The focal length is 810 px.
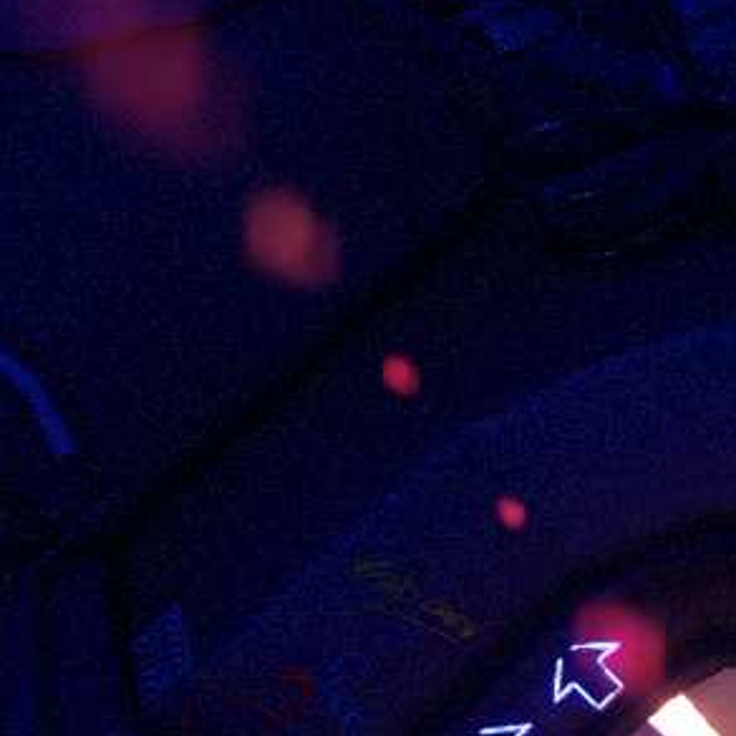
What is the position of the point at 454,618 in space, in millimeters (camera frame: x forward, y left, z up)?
(7844, -900, -2539)

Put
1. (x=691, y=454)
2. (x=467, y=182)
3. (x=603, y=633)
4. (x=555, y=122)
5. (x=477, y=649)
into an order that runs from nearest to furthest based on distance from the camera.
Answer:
(x=555, y=122) < (x=691, y=454) < (x=477, y=649) < (x=603, y=633) < (x=467, y=182)

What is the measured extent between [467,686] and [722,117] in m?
5.94

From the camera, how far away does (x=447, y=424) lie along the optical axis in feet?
23.6

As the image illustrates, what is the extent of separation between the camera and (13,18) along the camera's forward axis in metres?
7.32

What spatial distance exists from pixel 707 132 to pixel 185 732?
6648 mm

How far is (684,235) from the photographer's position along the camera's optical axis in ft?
22.8

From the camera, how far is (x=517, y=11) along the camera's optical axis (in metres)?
6.10

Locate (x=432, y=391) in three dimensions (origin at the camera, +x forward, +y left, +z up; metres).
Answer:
(7.68, -0.65, -0.25)

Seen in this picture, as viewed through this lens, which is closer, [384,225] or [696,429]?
[696,429]

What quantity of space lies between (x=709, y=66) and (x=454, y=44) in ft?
5.89

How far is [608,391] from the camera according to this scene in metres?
6.71

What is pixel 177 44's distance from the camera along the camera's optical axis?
806 centimetres

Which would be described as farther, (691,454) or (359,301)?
(359,301)

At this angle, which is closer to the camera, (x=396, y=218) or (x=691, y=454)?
(x=691, y=454)

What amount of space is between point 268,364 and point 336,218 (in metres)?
1.81

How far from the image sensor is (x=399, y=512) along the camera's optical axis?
7130 millimetres

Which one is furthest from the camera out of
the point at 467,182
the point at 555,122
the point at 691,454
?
the point at 467,182

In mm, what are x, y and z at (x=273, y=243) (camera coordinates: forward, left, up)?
(8995, 942, 1282)

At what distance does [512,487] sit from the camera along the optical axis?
24.5 feet

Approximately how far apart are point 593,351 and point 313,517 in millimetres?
2957

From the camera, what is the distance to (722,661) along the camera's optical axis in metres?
8.97

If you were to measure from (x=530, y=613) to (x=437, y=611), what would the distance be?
116 cm
